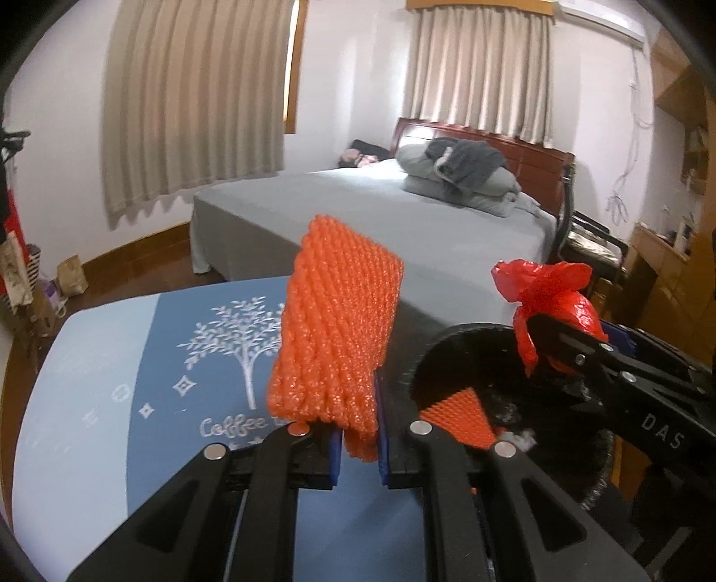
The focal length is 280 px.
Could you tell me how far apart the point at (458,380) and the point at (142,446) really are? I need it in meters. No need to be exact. Close to 0.44 meters.
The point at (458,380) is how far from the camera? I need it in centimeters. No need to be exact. About 39 centimeters from the camera.
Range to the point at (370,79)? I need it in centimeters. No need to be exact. 234 centimeters or so.
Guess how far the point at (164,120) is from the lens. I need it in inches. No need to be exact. 47 inches.
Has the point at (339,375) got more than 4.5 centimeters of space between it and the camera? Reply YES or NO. YES
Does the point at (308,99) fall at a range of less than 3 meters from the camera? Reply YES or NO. YES
